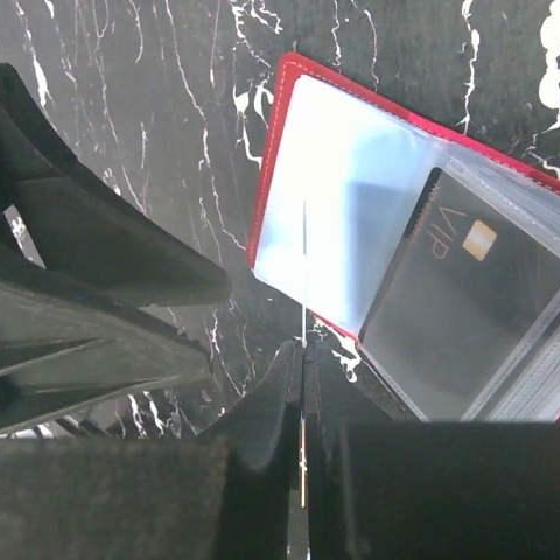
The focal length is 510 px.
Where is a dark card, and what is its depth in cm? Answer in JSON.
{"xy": [474, 280], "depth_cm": 15.9}
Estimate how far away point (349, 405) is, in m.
0.091
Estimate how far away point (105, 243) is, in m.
0.198
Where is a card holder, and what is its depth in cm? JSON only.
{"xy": [505, 292], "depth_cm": 15.2}
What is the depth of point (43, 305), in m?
0.152
